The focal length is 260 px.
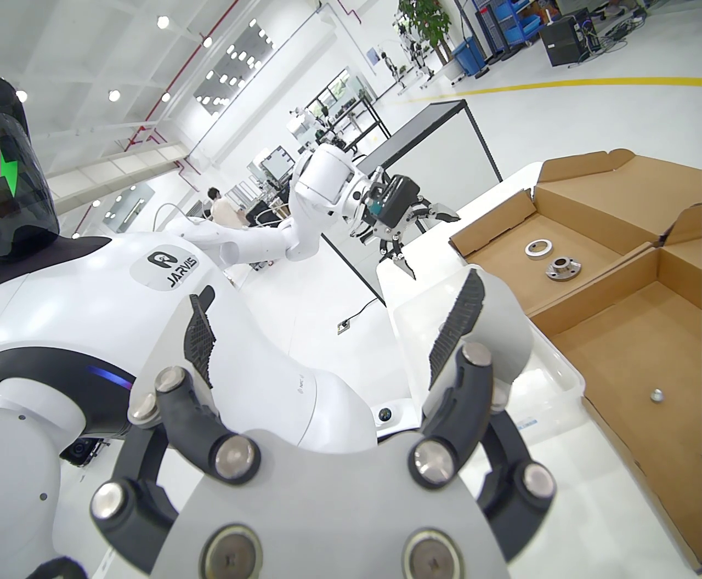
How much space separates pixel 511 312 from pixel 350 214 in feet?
1.326

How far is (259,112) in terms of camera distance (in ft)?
17.137

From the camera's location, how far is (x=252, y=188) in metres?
5.344

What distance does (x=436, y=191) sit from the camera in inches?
40.21

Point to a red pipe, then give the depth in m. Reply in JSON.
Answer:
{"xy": [184, 66], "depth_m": 4.731}

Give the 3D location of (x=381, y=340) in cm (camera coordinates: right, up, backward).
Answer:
(31.2, -41.5, -186.6)

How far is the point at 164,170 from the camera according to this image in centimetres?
550.9

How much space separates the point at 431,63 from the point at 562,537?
577.9 cm

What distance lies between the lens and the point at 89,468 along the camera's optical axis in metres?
2.968

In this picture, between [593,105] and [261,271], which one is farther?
[261,271]

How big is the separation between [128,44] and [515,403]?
592.9cm

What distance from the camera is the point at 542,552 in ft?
0.869

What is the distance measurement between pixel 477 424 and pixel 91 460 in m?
4.713

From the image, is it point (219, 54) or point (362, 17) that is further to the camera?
point (219, 54)

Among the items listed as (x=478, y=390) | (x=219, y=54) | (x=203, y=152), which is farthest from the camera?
(x=203, y=152)

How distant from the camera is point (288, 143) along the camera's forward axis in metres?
5.478

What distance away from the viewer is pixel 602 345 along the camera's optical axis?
1.181 feet

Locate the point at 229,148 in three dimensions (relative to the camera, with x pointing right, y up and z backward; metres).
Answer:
(-2.331, 2.910, -5.623)
